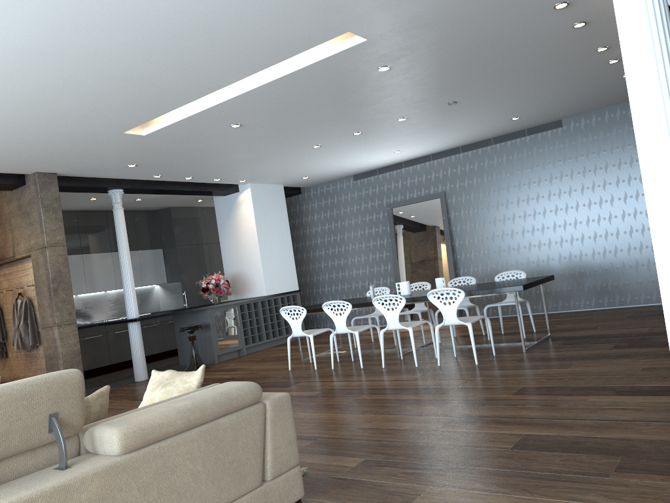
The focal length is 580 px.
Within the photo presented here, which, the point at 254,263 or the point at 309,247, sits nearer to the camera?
the point at 254,263

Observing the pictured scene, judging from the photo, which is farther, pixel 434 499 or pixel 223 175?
pixel 223 175

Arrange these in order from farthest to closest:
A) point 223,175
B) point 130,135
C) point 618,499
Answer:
point 223,175
point 130,135
point 618,499

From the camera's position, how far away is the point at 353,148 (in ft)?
29.1

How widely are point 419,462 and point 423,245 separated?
731 cm

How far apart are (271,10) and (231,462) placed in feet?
9.59

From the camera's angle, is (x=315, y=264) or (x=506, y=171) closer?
(x=506, y=171)

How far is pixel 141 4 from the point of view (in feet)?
11.9

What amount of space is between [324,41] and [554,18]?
1966mm

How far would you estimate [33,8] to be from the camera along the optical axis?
137 inches

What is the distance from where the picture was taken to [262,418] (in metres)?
2.82

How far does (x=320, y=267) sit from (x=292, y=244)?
874 mm

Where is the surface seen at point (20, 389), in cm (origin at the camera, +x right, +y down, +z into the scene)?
(-114, 50, 211)

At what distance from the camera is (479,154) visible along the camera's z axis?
985 cm

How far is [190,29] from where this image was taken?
160 inches

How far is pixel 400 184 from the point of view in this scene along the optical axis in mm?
10783

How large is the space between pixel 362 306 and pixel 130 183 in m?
4.12

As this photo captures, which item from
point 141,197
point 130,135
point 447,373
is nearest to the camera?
point 447,373

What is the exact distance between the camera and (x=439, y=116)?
25.3ft

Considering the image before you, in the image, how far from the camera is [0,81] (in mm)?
4455

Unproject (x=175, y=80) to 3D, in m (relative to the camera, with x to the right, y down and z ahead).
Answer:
(-1.37, -1.47, 4.99)

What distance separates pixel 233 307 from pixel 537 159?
18.2 ft

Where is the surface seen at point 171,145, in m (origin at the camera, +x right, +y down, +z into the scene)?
(-1.99, -1.30, 7.07)
